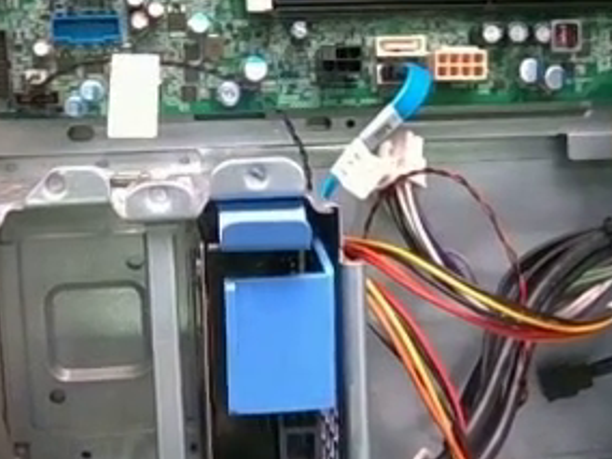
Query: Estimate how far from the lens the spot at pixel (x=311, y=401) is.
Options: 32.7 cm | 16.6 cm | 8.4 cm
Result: 16.6 cm
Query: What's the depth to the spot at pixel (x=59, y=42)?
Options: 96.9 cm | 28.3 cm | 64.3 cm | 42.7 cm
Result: 28.3 cm
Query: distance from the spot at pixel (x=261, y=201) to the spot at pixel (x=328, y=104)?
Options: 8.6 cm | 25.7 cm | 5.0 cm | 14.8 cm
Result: 14.8 cm
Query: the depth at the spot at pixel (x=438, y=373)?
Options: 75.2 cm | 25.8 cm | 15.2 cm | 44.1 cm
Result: 25.8 cm
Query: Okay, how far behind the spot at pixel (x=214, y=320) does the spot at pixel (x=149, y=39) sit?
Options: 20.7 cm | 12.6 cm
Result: 12.6 cm
